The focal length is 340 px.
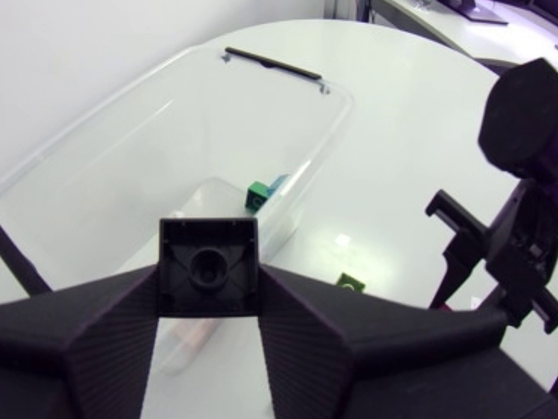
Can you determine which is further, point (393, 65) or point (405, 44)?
point (405, 44)

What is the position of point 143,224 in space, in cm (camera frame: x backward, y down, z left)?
(-36.1, 1.8, 15.2)

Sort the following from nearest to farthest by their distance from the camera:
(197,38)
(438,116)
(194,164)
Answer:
(194,164), (438,116), (197,38)

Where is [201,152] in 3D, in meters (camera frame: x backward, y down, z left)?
(-0.405, -0.070, 0.094)

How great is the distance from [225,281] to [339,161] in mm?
412

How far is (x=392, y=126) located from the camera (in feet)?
1.800

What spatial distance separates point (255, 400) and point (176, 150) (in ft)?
0.906

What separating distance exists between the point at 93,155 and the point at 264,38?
0.597 meters

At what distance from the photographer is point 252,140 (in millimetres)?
380

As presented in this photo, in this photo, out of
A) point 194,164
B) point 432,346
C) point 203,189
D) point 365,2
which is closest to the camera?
point 432,346

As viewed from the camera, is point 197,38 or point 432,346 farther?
point 197,38

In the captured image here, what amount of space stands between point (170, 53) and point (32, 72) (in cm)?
32.3

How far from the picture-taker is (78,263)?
29.1 centimetres

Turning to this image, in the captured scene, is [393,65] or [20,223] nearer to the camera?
[20,223]

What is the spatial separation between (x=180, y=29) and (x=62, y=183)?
529mm

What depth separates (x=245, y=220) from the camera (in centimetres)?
10.4

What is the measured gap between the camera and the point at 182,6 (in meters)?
0.599

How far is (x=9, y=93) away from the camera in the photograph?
1.159 ft

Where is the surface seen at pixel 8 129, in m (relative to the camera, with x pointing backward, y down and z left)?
(-0.375, -0.114, 0.395)

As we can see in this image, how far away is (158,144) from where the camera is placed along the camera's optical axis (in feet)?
1.093

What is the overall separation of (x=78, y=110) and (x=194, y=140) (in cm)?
27.6

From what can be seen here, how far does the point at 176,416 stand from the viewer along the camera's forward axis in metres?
0.267

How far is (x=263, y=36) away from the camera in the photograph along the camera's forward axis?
0.730 meters
